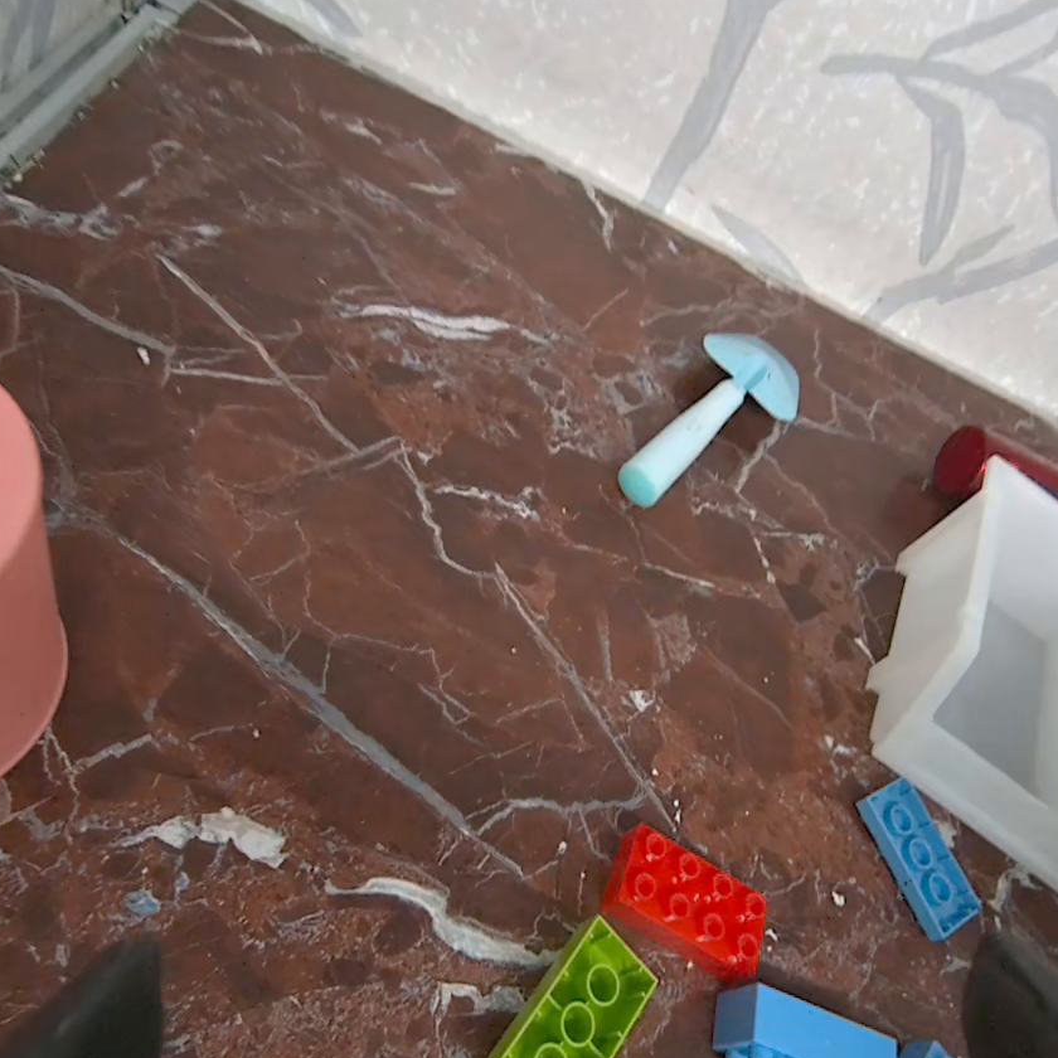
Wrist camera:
**Question:** Counting objects from the left edge of the photo, would the small blue lego at x=896, y=815 be counted before the lime green lego at x=559, y=1047?
**Answer:** no

**Question:** Shifting the small blue lego at x=896, y=815 which way, left or right in the camera view, would widen the horizontal gap between it and the lime green lego at x=559, y=1047?
**Answer:** right

